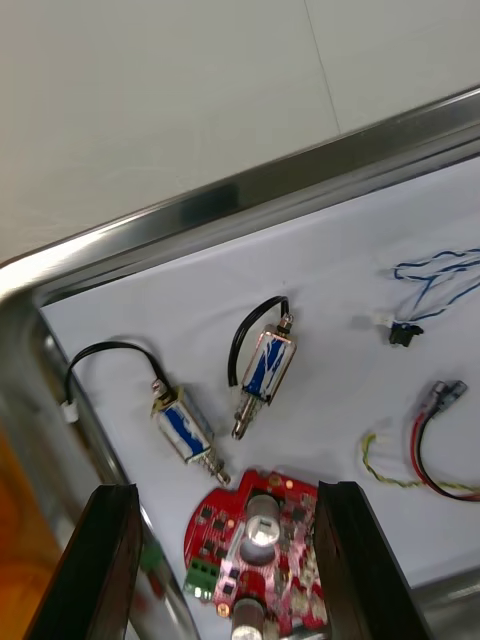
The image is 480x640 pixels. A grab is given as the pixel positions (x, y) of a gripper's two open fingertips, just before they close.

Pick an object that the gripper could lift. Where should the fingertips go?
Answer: [[158, 452], [229, 411]]

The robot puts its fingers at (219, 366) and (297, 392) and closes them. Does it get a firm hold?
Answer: Yes

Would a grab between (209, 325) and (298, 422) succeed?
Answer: Yes

